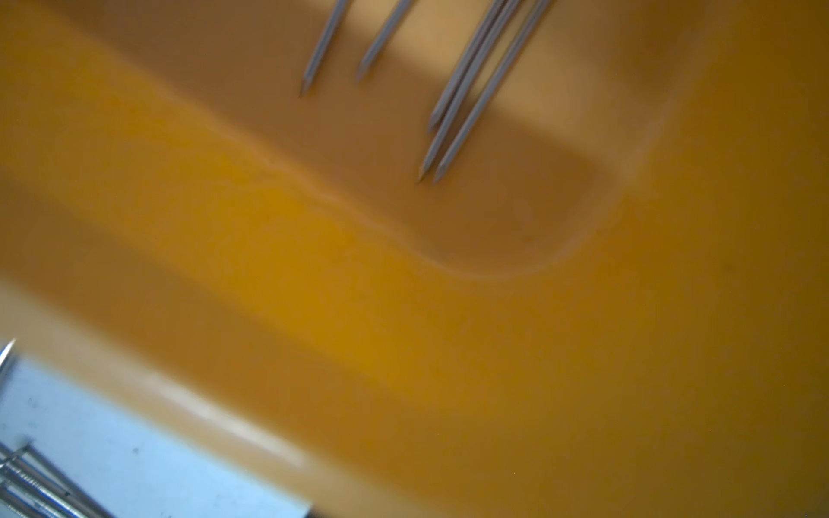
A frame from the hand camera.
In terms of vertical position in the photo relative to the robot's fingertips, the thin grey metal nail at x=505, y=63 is further up.
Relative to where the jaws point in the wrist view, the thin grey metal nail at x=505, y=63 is 9.5 centimeters up.
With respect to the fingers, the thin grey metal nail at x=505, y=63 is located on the right.
